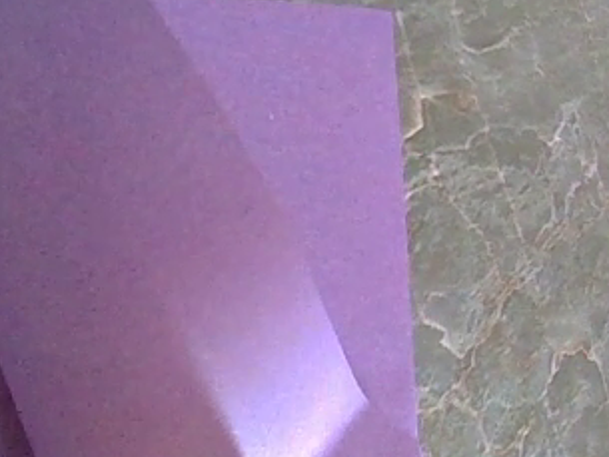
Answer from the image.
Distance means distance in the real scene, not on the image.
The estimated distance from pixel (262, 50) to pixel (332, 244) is 3cm.
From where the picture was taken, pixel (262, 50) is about 10cm away.
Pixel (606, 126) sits 17cm from the camera.
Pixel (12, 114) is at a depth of 7cm.
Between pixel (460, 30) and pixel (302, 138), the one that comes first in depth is pixel (302, 138).
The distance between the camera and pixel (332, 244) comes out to 11cm.
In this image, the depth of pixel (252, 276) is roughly 9cm.
